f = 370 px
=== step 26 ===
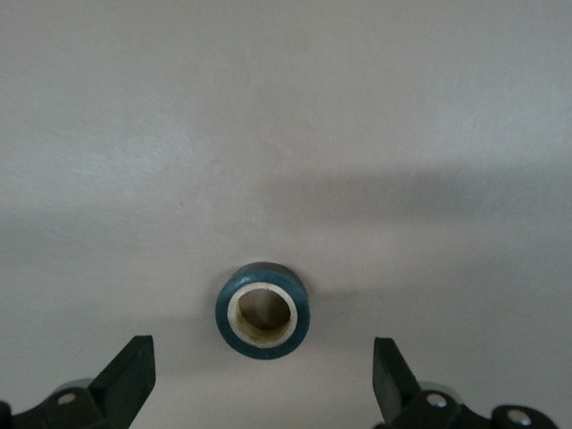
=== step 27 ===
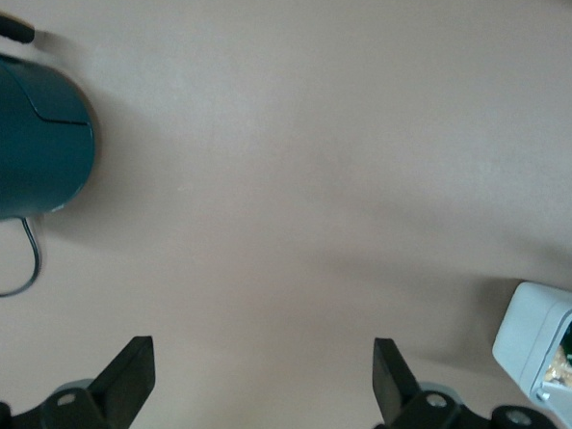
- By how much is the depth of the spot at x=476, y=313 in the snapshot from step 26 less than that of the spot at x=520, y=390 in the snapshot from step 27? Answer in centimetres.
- 40 cm
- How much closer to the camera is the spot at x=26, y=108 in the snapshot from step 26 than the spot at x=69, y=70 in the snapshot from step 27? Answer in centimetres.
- 35 cm
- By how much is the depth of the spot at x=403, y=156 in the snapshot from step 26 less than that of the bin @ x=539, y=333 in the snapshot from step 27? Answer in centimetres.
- 29 cm
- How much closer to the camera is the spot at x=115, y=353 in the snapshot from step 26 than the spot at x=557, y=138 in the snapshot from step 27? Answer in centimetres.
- 33 cm
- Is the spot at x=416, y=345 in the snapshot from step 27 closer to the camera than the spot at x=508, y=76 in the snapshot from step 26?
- no
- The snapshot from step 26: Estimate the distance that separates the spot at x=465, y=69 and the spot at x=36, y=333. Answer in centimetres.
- approximately 29 cm
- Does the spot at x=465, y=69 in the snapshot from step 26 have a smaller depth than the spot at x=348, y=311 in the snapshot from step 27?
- yes
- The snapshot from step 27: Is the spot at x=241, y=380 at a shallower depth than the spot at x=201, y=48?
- no
